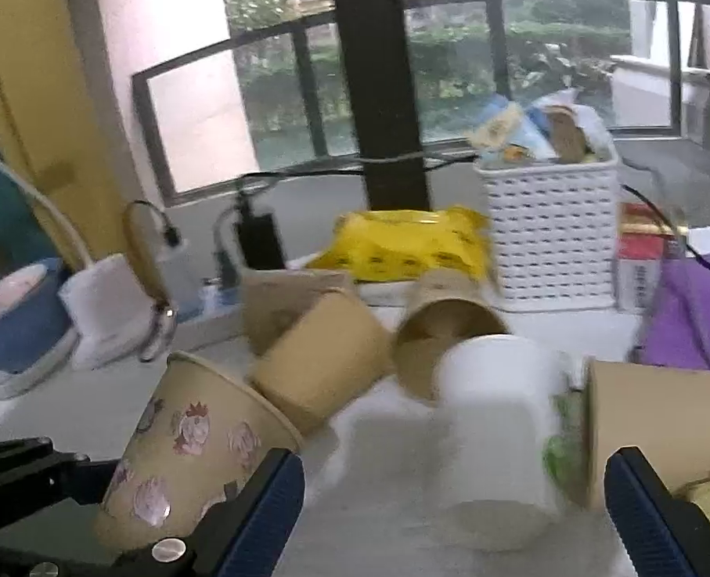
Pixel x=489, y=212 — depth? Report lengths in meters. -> That's 0.332 meters.
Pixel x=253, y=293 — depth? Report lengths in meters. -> That's 0.357 meters.
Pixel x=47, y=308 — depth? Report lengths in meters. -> That's 0.466 meters.
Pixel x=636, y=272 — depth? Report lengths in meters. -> That's 0.299 meters.
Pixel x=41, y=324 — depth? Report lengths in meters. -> That's 0.460 meters.
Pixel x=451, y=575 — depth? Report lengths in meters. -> That's 0.190 meters.
